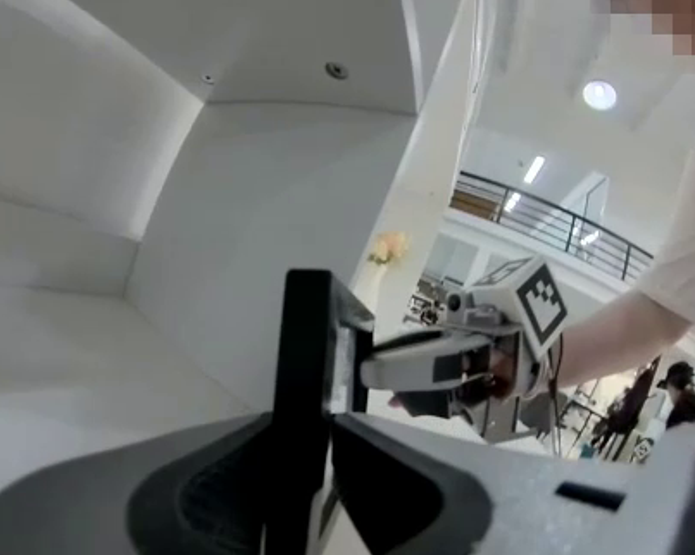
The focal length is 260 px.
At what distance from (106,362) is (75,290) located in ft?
0.379

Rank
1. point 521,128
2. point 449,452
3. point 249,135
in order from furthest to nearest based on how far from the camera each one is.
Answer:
point 521,128 > point 249,135 > point 449,452

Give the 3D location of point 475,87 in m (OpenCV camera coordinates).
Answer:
(0.241, -0.346, 0.401)

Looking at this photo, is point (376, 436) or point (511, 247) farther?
point (511, 247)

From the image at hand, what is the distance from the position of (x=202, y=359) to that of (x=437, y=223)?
0.809m

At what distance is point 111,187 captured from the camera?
0.188m

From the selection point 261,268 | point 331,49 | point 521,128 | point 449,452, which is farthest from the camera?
point 521,128

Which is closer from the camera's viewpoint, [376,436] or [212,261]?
[376,436]

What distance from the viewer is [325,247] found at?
0.537 feet

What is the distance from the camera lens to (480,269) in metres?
4.291

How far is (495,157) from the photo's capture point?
4480mm

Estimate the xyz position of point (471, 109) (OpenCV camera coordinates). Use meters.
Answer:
(0.268, -0.353, 0.481)

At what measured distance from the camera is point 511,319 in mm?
194

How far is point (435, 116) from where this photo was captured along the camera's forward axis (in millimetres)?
474

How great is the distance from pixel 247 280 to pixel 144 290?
13.0cm

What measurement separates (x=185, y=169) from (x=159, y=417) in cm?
21.6

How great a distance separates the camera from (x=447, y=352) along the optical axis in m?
0.184

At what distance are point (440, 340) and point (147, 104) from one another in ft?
1.164

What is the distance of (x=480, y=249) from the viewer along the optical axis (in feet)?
14.272

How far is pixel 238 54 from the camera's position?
0.139 m

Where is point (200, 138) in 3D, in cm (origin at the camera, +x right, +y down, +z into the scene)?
(-13.8, -13.7, 21.1)

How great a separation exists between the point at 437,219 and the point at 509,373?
0.718m

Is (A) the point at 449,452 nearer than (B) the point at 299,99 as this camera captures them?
Yes
